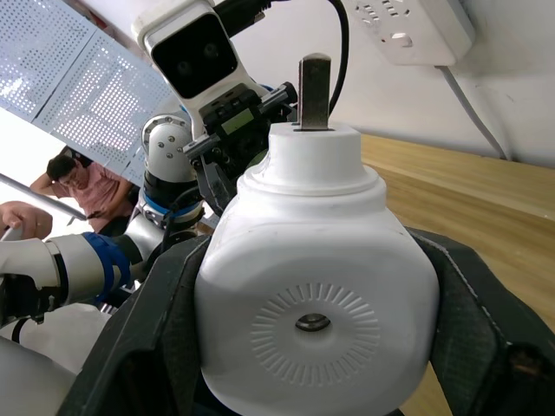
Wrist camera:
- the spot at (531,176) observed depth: 369mm
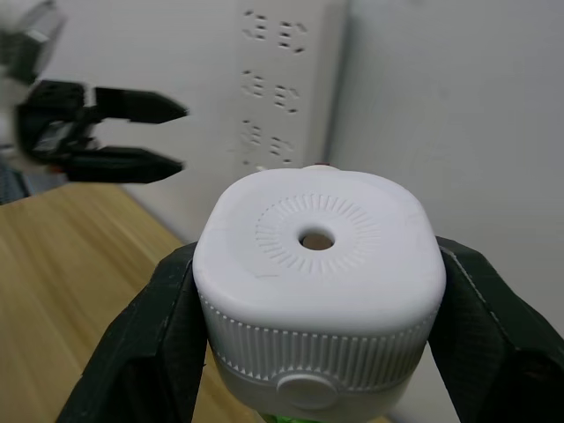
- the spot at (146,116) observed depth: 279mm
